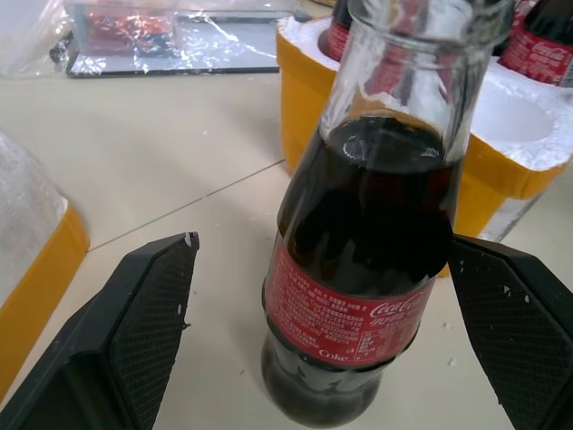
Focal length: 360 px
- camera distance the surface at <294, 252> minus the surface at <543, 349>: 1.3 inches
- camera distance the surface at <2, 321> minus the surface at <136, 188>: -4.1 inches
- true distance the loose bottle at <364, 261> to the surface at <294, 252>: 0.8 inches
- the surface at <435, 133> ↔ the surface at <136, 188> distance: 8.9 inches
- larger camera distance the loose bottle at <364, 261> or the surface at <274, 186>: the surface at <274, 186>
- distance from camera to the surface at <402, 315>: 3.8 inches
